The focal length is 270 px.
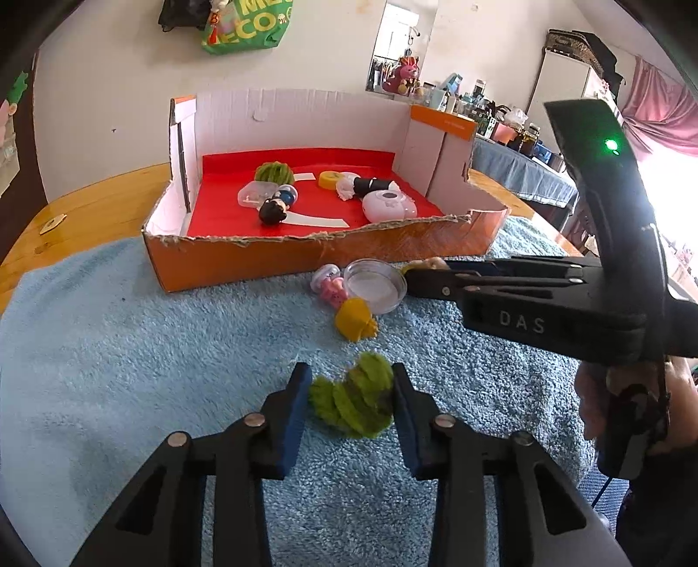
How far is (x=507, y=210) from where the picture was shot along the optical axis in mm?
192

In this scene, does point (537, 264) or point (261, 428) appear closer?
point (261, 428)

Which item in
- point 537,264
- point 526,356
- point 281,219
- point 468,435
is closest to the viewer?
point 468,435

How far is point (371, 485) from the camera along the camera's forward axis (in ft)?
0.315

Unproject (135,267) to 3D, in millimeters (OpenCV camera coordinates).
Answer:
(-163, -27, 154)

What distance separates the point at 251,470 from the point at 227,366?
7.5 cm

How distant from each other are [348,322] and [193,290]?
101 mm

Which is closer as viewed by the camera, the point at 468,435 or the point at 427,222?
the point at 468,435

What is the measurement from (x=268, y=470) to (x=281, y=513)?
4.3 cm

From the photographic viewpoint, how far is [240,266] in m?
0.144

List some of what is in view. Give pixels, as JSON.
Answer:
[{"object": "window", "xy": [673, 174]}]

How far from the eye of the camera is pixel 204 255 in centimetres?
12.7

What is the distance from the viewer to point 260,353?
131 millimetres

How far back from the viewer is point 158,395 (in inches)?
4.02

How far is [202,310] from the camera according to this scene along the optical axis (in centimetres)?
14.2

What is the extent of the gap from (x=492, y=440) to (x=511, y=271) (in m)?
0.120

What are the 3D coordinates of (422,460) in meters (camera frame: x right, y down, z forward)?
(0.021, 0.044, 0.064)

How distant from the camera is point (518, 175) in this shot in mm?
871
